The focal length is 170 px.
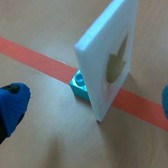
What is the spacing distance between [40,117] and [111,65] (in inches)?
3.37

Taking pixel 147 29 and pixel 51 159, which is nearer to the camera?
pixel 51 159

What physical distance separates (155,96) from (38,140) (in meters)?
0.111

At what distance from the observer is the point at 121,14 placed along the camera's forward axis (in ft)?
0.309

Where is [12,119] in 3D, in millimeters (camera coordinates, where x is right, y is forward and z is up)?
(-41, 98, -20)

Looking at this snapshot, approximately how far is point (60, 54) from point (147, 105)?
10.5cm

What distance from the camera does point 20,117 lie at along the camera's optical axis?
10.5 centimetres

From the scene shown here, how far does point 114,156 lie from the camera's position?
0.137 m

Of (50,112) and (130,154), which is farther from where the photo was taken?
(50,112)

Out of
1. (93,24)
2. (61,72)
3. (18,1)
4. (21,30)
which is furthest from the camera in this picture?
(18,1)

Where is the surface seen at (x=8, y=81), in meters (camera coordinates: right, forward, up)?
(-0.081, 0.184, 0.003)

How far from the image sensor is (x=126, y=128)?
0.478 feet

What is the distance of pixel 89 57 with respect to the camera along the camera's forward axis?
8.1 centimetres

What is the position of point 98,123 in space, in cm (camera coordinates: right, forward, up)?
(1.2, 15.1, -3.4)

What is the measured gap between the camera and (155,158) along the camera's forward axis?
13.2cm

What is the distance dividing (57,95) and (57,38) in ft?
0.248

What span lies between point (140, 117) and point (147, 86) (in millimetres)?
32

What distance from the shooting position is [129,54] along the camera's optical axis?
5.70 inches

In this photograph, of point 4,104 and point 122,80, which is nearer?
point 4,104

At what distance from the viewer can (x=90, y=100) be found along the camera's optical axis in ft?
0.382

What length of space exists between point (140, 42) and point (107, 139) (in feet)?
0.360

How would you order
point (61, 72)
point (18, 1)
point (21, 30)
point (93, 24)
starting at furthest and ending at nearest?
point (18, 1) → point (21, 30) → point (61, 72) → point (93, 24)

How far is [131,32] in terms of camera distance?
12.3cm
